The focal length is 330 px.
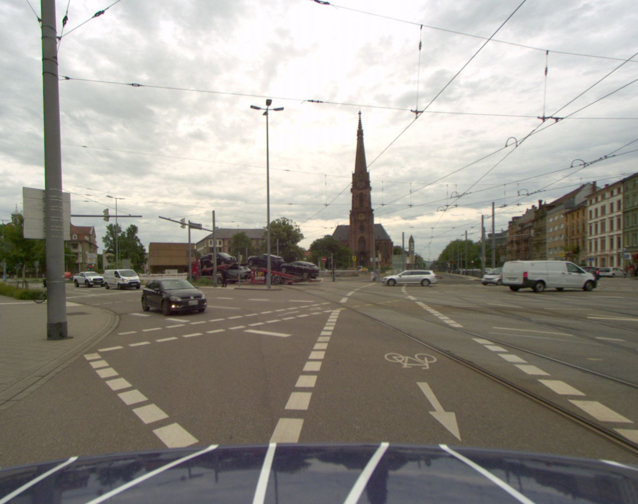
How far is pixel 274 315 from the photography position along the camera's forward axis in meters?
12.4

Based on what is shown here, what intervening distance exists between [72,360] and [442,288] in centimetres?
2591

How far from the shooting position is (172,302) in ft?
38.7

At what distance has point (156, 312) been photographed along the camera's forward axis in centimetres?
1391

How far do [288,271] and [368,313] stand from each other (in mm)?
23580

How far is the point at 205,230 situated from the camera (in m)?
29.5

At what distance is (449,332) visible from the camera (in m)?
8.66

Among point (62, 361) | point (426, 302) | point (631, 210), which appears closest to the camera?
point (62, 361)

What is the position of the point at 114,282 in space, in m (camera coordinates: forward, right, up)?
(29.34, -19.84, -2.90)

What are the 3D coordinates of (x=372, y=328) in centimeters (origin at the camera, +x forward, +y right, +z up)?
(919, 135, -209)

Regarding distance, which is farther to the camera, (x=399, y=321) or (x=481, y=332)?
(x=399, y=321)

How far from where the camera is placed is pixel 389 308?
1398cm

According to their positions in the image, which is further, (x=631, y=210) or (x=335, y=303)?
(x=631, y=210)

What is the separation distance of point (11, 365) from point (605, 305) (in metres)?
19.9

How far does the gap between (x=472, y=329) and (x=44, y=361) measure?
993 cm

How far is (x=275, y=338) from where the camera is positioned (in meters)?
8.09

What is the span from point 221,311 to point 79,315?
20.6ft

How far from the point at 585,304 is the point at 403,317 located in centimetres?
907

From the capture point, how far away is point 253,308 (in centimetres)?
1469

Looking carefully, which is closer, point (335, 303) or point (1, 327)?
point (1, 327)

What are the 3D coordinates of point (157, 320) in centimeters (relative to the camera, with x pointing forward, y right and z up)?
(1148, -609, -256)

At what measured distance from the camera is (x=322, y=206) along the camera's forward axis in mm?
21426

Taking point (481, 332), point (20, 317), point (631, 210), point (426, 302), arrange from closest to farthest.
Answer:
1. point (481, 332)
2. point (20, 317)
3. point (426, 302)
4. point (631, 210)
